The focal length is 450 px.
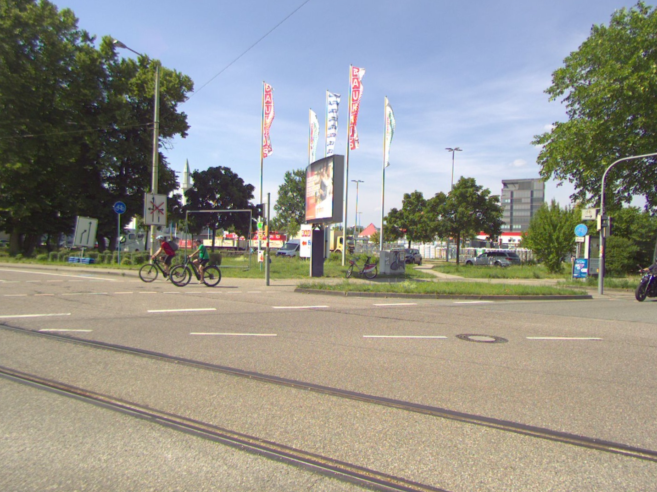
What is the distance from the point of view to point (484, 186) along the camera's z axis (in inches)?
1487

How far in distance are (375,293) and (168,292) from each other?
6512 mm

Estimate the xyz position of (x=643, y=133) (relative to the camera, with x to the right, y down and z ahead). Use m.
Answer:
(14.54, -4.97, 21.37)

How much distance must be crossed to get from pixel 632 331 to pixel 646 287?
9.50 m

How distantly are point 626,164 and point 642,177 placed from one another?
146 centimetres

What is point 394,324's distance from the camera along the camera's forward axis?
895 cm

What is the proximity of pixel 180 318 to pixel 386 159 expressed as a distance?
25094mm

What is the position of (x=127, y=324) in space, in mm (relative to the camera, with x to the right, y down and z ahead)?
(-3601, 1350, 7960)

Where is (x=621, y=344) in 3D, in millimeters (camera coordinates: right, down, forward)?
(4757, 1544, 7537)

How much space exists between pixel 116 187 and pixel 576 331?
39.4 metres

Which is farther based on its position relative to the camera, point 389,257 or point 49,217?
point 49,217

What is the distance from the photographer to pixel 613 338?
8.08 metres

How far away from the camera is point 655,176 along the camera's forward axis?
22.9 metres

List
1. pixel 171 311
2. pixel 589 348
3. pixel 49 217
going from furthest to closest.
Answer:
pixel 49 217 > pixel 171 311 > pixel 589 348

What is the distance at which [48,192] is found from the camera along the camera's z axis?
3836 centimetres

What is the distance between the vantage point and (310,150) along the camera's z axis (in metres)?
35.5

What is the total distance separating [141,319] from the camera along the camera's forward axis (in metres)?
8.45

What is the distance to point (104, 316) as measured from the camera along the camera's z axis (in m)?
8.67

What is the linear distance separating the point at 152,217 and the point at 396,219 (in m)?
32.4

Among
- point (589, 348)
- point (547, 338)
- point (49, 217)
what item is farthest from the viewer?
point (49, 217)

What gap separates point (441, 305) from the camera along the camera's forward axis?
1212 centimetres

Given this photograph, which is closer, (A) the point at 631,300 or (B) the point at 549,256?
(A) the point at 631,300

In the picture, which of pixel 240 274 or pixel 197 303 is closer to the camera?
pixel 197 303
